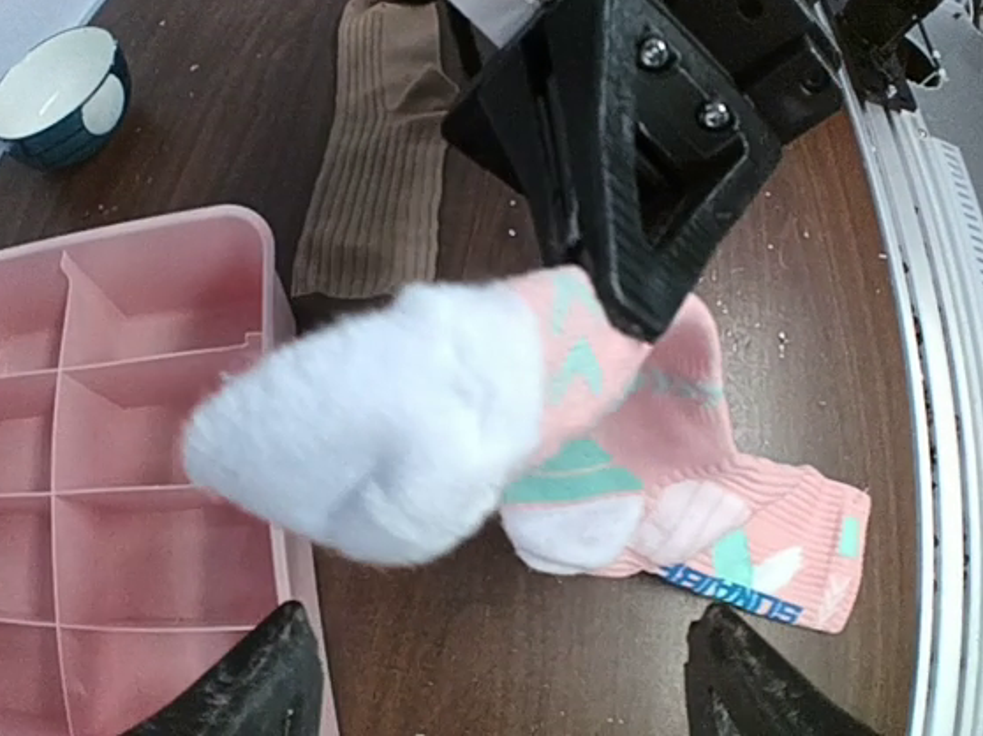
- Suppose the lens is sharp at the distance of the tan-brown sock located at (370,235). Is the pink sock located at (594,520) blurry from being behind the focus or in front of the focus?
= in front of the focus
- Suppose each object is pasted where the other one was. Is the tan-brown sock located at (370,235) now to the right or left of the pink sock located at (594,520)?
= right
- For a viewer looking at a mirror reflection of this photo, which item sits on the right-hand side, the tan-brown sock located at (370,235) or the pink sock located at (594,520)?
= the tan-brown sock
